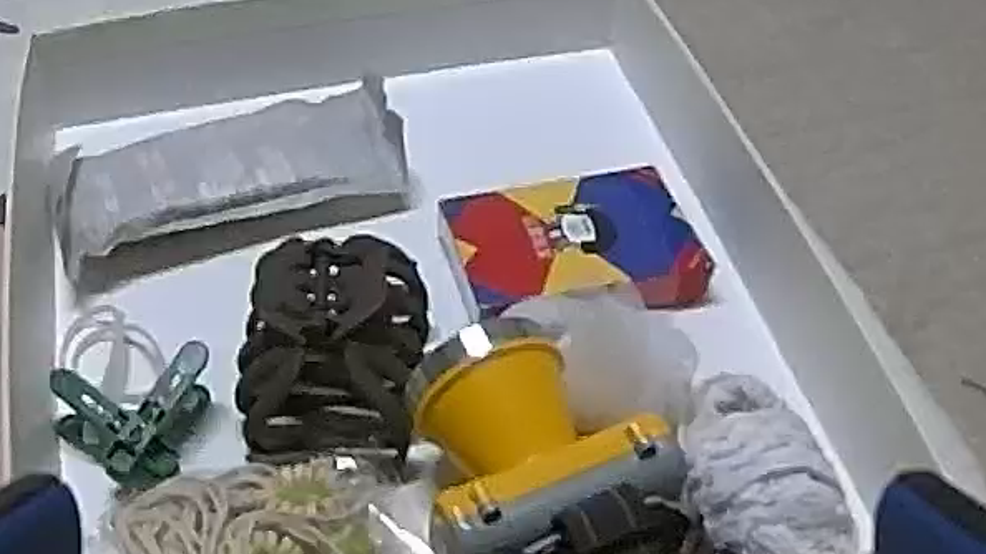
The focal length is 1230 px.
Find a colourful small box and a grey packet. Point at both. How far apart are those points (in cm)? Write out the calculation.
Colourful small box: pixel (605, 229), depth ≈ 46.4 cm
Grey packet: pixel (299, 155), depth ≈ 49.3 cm
Gap in the image plane ≈ 12.4 cm
Depth gap = 49.3 - 46.4 = 2.9 cm
Straight-line distance = sqrt(gap in the image plane^2 + depth gap^2) = sqrt(12.4^2 + 2.9^2) = 12.7 cm
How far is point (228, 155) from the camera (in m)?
0.489
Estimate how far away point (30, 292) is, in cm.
42.3
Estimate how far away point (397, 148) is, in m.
0.506
